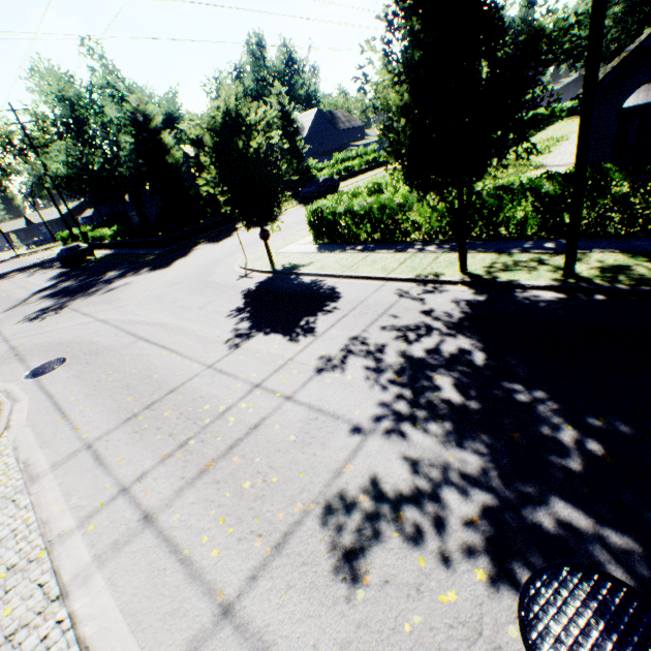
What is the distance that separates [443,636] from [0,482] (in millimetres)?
7404

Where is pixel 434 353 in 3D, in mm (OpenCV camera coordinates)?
(2080, 540, 6315)

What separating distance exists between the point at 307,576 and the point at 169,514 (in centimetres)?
219

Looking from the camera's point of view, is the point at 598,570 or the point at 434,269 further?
the point at 434,269

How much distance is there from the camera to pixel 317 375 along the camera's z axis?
6549mm

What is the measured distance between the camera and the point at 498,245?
33.6 feet

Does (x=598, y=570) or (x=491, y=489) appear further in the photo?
(x=491, y=489)

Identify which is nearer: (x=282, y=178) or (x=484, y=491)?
(x=484, y=491)

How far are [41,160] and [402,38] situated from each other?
31.4 m

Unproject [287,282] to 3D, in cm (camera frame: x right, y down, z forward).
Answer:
(-137, -157, 1206)

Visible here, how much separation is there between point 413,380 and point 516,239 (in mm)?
7337

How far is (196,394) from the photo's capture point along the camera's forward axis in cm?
692

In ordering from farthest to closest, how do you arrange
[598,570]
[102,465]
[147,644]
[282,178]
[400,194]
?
[400,194] → [282,178] → [102,465] → [147,644] → [598,570]

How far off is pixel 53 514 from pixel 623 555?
7.09 meters

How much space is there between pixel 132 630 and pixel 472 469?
13.3 feet

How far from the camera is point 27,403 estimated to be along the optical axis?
8.31 metres

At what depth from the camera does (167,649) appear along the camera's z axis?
317 centimetres

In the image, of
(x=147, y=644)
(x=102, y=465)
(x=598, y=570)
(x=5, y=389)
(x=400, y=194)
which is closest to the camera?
(x=598, y=570)

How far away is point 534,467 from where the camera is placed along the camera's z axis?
155 inches

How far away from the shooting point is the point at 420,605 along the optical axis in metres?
3.04

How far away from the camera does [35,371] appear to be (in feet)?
32.8

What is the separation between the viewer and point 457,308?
7649mm

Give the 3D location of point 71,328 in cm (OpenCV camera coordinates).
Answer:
(-1008, 10, 1309)
